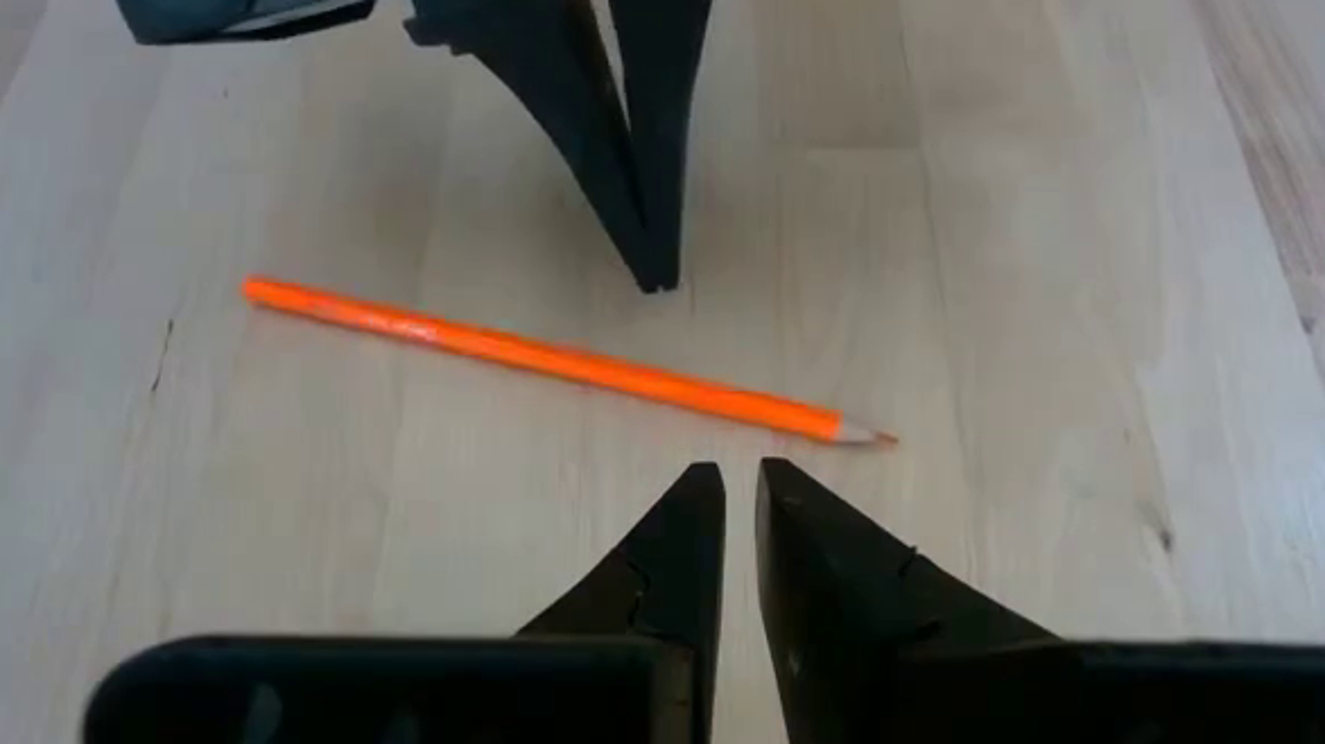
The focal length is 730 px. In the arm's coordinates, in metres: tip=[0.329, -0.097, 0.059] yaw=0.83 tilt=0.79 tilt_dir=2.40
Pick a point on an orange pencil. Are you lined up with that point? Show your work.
Orange pencil: pixel (765, 410)
Going straight down, the gripper lands at: (712, 579)
Offset right in the picture ≈ 0.014 m
Offset up in the picture ≈ 0.040 m
Picture right, in the arm's axes = (cos(yaw), sin(yaw)) = (cos(0.83), sin(0.83)) = (0.675, 0.738)
Picture up, in the arm's axes = (-sin(yaw), cos(yaw)) = (-0.738, 0.675)
Move = offset right × picture right + offset up × picture up = 0.014 × (0.675, 0.738) + 0.040 × (-0.738, 0.675) = (-0.020, 0.037) m
Target = tip + move = (0.329, -0.097) + (-0.020, 0.037) = (0.309, -0.060) m
Length of the move = √((-0.020)² + 0.037²) = 0.042 m
Lined up (within 0.02 m)? 0.042 ≥ 0.02, so no
